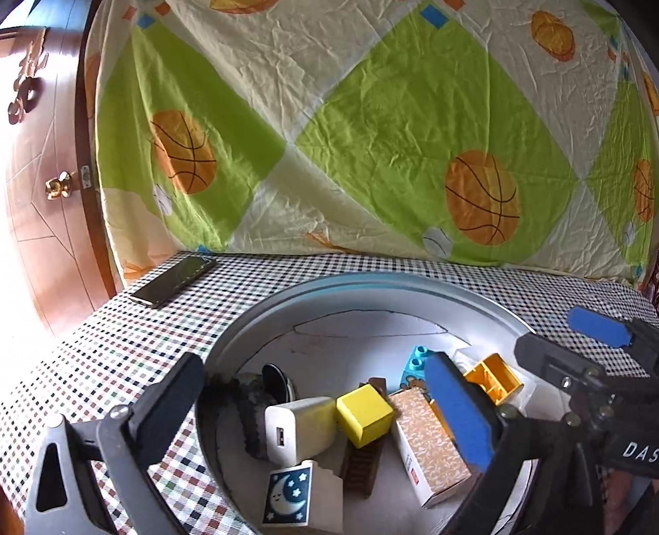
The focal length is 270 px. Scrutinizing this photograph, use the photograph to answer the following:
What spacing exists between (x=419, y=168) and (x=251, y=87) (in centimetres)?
29.0

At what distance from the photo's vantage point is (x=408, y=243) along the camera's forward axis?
1.494 feet

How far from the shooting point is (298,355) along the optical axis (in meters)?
0.24

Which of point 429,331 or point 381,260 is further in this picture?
point 381,260

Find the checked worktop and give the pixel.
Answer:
[115, 342]

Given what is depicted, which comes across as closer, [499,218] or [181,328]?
[181,328]

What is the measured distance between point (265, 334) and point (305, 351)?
0.04 metres

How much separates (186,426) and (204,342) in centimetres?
11.1

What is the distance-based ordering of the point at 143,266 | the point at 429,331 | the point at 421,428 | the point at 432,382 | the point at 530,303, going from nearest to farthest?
1. the point at 432,382
2. the point at 421,428
3. the point at 429,331
4. the point at 530,303
5. the point at 143,266

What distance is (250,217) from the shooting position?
0.44 meters

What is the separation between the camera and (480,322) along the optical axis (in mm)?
240

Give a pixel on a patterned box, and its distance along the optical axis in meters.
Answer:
[431,448], 0.122 meters

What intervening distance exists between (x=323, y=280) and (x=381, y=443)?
0.16m

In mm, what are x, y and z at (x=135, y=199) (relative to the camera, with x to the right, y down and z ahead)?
(-403, -148, 444)

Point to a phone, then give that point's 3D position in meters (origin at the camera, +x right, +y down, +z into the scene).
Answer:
[174,281], at (-0.244, 0.021, 0.375)

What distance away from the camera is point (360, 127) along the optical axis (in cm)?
35.4

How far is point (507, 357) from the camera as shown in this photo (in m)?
0.21

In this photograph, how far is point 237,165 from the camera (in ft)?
1.32

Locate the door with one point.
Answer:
(45, 189)

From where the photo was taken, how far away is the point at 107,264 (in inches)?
19.18

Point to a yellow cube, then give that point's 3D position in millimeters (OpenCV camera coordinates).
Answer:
(364, 415), at (22, 88, 142)

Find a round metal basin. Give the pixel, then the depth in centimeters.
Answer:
(365, 285), 28.2 centimeters

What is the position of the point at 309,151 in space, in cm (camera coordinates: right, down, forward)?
(-2.9, -18.1, 39.2)
